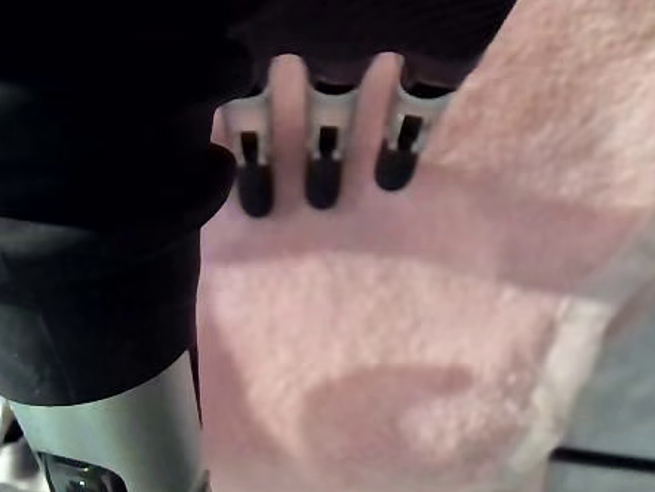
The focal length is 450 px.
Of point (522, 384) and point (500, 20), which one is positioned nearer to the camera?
point (500, 20)

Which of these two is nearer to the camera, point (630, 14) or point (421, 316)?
point (630, 14)

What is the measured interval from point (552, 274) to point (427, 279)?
0.198 feet

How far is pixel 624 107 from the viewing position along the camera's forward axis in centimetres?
19.3

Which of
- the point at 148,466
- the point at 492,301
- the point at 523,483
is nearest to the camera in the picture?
the point at 148,466

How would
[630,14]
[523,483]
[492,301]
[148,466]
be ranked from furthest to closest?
[523,483] > [492,301] > [630,14] > [148,466]

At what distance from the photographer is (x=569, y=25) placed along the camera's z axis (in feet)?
0.593

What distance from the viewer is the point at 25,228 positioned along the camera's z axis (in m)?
0.049

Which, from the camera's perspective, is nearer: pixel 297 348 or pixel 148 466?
pixel 148 466

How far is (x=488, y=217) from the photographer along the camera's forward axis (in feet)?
0.691

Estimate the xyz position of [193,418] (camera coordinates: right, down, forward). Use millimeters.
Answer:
(-24, 30, 77)

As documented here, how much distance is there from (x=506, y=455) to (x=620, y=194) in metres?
0.150

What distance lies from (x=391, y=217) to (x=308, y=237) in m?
0.040

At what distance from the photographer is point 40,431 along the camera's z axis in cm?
6.3

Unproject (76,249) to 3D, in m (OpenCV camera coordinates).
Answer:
(-0.029, 0.000, 0.050)

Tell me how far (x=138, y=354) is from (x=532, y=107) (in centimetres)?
18.7

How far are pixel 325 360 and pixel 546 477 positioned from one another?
0.162 m

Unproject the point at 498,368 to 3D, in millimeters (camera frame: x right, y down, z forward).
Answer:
(89, 64, 233)

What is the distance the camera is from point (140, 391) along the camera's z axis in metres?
0.064

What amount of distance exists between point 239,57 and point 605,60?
0.186 metres

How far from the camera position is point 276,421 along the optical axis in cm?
24.2

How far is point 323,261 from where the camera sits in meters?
0.216

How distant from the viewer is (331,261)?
0.708ft
